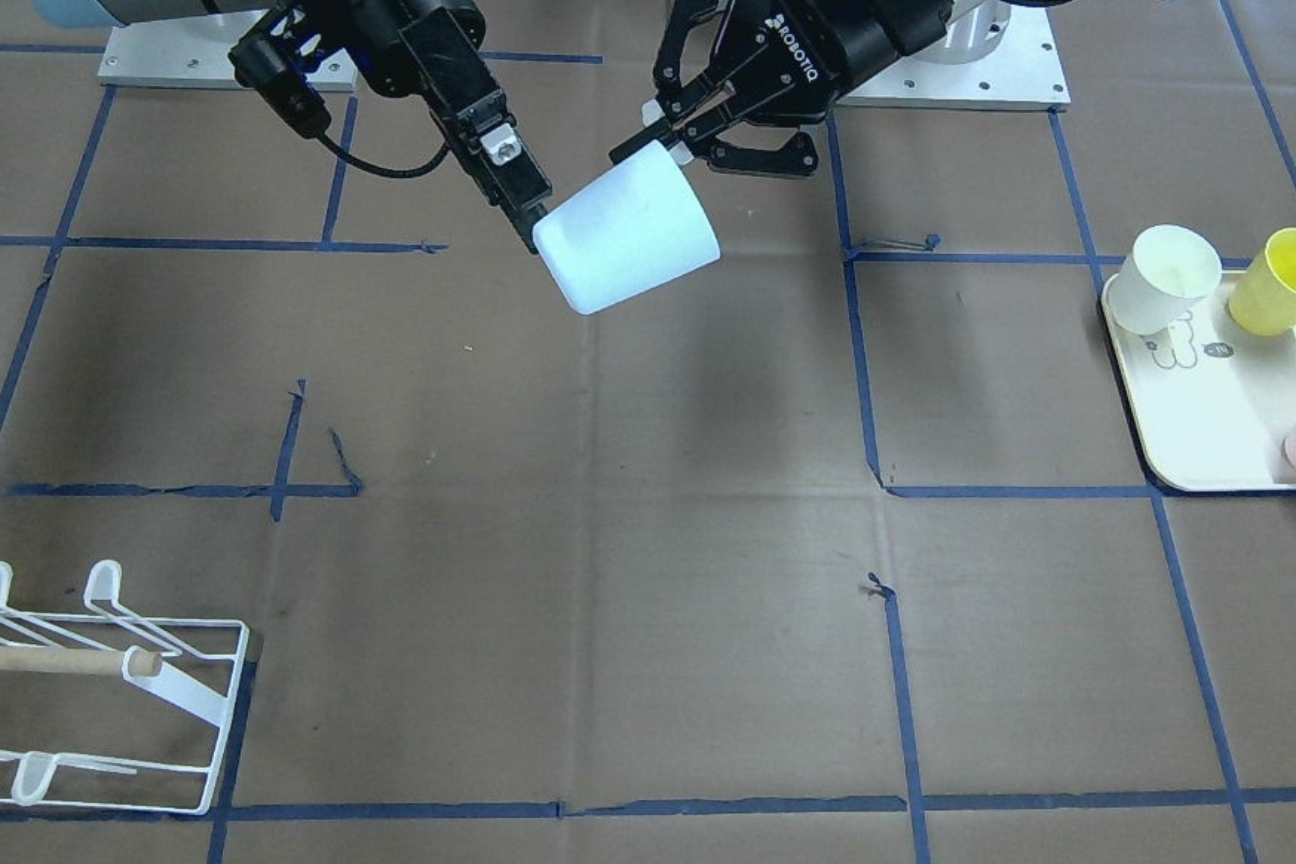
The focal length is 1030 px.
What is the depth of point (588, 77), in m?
1.08
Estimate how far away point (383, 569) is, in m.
0.81
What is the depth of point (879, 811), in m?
0.74
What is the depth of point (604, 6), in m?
1.13
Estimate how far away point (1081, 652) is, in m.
0.81
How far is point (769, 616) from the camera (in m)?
0.81
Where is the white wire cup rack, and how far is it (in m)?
(97, 707), 0.749 m
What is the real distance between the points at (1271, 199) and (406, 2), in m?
0.90
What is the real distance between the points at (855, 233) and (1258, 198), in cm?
41.8
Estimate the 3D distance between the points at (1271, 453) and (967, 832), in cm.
43.1
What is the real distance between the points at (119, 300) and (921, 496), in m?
0.72
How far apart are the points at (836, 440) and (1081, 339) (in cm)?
25.7
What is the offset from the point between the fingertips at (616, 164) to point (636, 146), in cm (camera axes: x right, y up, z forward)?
1.1, 0.9, -0.6
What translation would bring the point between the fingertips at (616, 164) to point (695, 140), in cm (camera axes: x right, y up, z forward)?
4.3, 1.1, -1.1
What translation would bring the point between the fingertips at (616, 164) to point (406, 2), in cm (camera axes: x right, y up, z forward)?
-11.0, 8.1, -2.5
